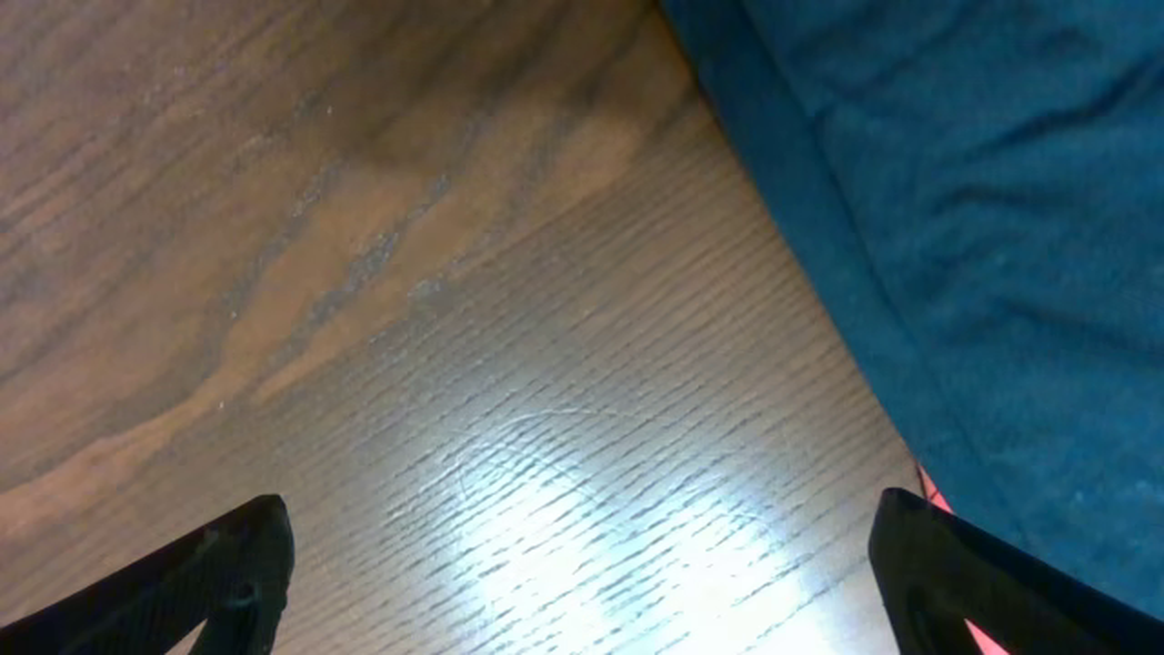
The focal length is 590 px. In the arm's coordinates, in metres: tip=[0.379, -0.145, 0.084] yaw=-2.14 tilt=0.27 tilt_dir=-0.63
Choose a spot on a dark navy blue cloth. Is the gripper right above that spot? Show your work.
Dark navy blue cloth: pixel (943, 124)
Going straight down, the gripper lands at: (573, 387)
Offset right in the picture ≈ 0.101 m
Offset up in the picture ≈ 0.079 m
Picture right, in the arm's axes = (cos(yaw), sin(yaw)) = (cos(-2.14), sin(-2.14)) = (-0.539, -0.842)
Picture up, in the arm's axes = (-sin(yaw), cos(yaw)) = (0.842, -0.539)
Move = offset right · picture right + offset up · picture up = 0.101 · (-0.539, -0.842) + 0.079 · (0.842, -0.539) = (0.012, -0.128) m
Goal = tip + move = (0.379, -0.145) + (0.012, -0.128) = (0.391, -0.273) m
Distance to move = √(0.012² + (-0.128)²) = 0.129 m
Lined up (within 0.02 m)? 0.129 ≥ 0.02, so no
